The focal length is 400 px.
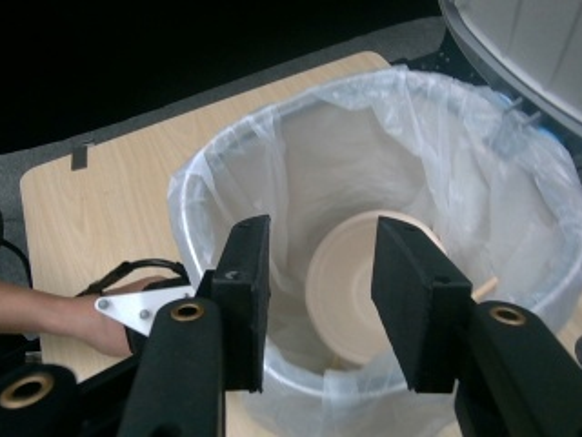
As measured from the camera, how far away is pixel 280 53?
4.701 ft

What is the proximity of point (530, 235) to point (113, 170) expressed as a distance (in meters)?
0.514

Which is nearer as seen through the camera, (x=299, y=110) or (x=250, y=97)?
(x=299, y=110)

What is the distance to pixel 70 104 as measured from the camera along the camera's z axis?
119.2 centimetres

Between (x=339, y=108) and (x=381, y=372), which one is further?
(x=339, y=108)

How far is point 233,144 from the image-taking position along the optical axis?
24.6 centimetres

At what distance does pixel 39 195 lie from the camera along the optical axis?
533mm

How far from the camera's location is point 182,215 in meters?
0.212

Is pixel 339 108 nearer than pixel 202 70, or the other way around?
pixel 339 108

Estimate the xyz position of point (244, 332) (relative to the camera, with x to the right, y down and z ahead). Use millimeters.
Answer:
(-9, 21, 74)

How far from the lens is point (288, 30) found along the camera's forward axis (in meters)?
1.363

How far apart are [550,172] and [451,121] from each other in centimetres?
6.9

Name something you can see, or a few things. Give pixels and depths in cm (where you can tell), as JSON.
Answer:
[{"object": "beige bowl", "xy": [344, 292]}, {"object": "pale plastic bag", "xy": [499, 172], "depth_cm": 24.5}]

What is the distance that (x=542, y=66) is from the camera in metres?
0.214

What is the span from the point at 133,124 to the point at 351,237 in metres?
1.206

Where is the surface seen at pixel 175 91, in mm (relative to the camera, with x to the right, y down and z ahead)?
(-397, -434, 1347)

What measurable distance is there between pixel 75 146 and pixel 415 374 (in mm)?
1586

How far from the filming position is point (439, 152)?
275mm
